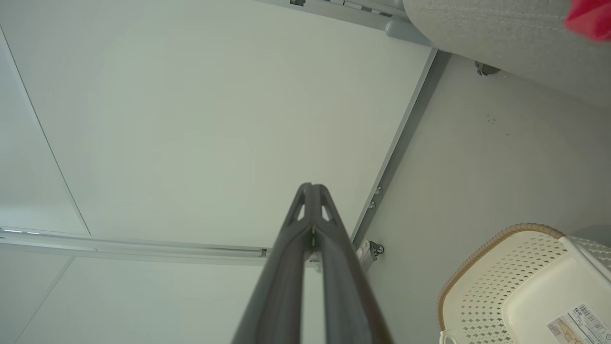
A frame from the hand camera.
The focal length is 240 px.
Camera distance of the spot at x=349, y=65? 0.696 m
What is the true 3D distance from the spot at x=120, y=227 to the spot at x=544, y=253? 1.351 m
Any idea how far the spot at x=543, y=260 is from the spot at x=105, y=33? 1.096 m
